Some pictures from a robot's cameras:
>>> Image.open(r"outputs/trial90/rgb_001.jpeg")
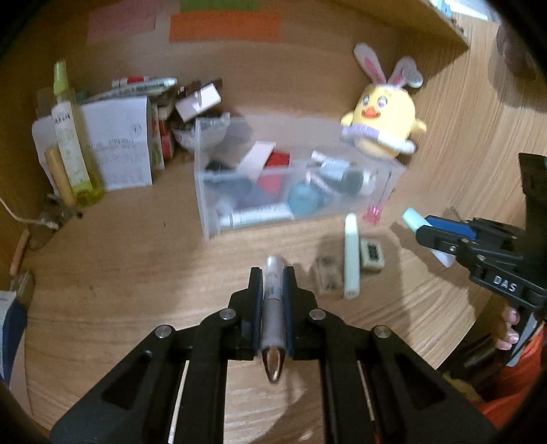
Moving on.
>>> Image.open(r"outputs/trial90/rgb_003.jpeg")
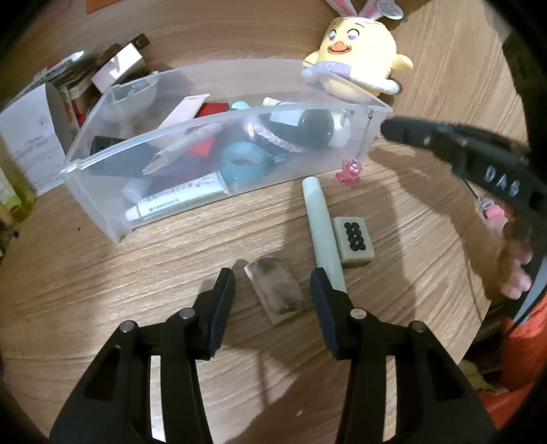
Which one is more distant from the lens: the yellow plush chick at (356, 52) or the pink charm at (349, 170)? The yellow plush chick is the farther one.
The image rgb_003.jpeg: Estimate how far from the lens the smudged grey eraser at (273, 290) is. Its depth is about 11.7 cm.
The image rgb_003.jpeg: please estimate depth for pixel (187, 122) Somewhere near 9.7 cm.
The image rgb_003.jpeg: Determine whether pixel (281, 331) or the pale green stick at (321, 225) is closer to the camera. Going with pixel (281, 331).
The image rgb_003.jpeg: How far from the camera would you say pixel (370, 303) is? That's 12.7 cm.
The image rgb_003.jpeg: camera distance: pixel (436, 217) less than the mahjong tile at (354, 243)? no
